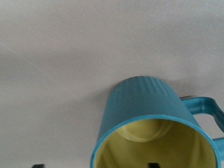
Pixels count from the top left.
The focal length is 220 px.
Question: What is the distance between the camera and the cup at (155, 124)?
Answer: ~8.7 inches

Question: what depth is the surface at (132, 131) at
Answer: ~8.9 inches

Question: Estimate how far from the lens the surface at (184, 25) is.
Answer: ~8.1 inches

